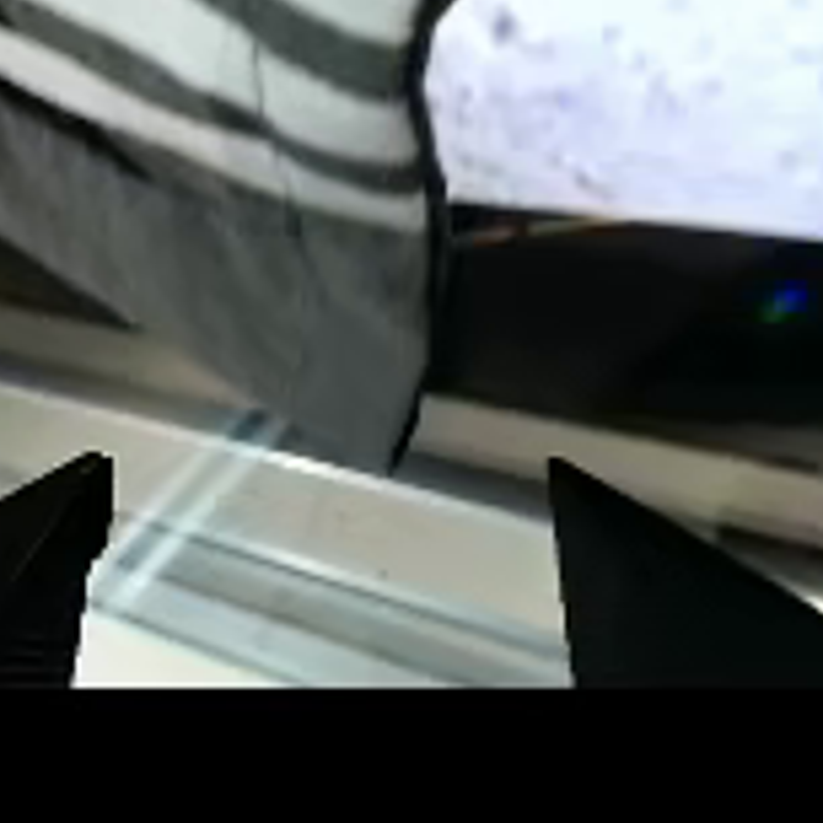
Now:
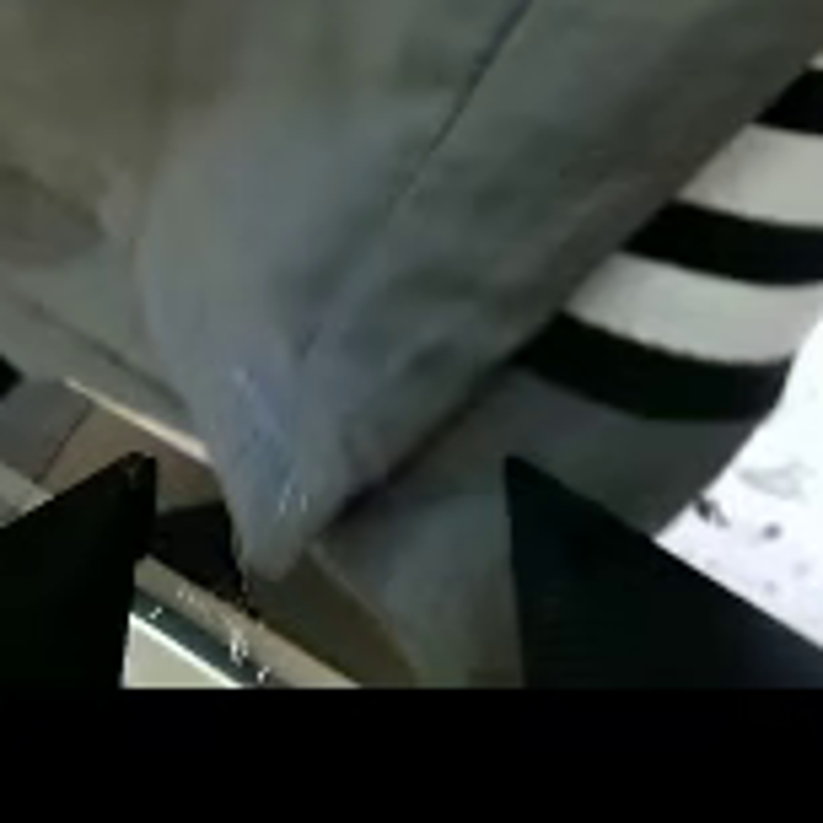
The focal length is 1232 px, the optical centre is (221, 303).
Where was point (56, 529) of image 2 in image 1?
on the gripper
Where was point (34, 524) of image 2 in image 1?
on the gripper
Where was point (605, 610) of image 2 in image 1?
on the gripper
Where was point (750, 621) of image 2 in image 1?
on the gripper
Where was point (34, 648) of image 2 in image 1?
on the gripper
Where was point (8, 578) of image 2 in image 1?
on the gripper
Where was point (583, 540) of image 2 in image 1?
on the gripper
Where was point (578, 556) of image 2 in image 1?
on the gripper
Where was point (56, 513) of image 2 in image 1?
on the gripper
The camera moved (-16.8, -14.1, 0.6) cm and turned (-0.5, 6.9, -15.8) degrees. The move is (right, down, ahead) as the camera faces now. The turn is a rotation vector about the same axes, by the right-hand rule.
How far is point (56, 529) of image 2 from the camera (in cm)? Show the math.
In image 1: it moves with the camera, so can't triangulate
Estimated depth ≈ 13.8 cm
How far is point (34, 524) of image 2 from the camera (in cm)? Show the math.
In image 1: it moves with the camera, so can't triangulate
Estimated depth ≈ 13.7 cm
